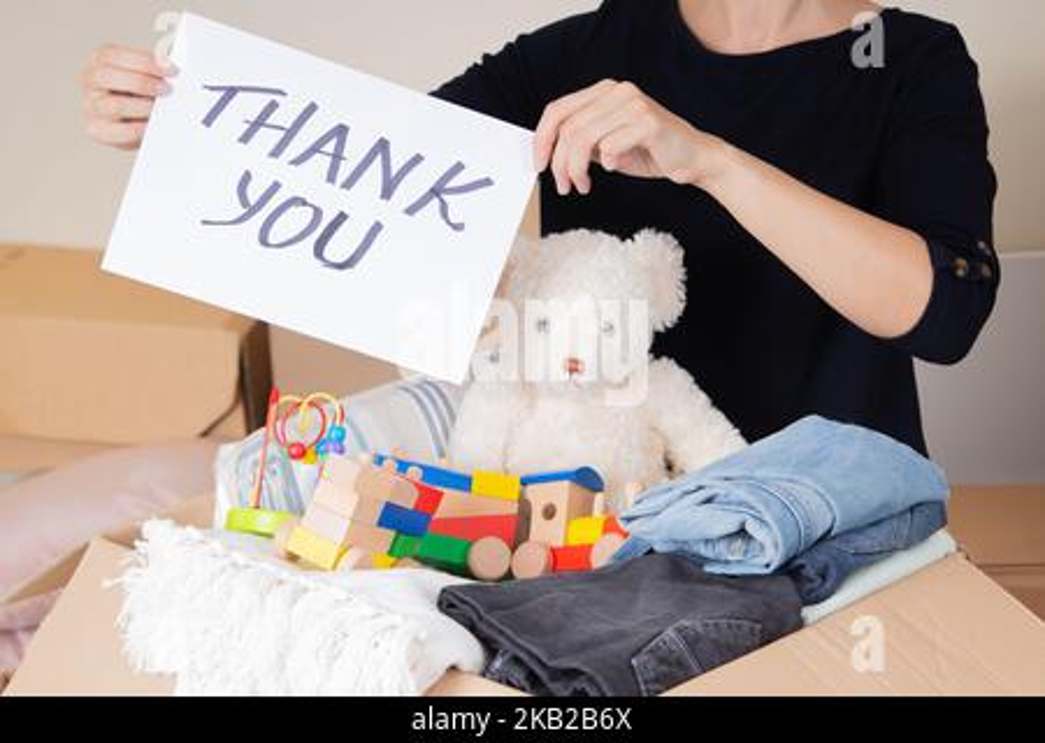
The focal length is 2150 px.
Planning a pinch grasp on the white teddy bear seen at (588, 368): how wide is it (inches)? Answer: 9.8 in
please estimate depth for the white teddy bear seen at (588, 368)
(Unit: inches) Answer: 74.4 in
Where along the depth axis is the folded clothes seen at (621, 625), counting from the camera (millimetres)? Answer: 1494 mm
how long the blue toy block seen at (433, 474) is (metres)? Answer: 0.082 m
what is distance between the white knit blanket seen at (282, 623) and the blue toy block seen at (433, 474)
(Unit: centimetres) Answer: 31.6 cm
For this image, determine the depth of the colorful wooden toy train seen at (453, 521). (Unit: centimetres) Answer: 172.3 cm
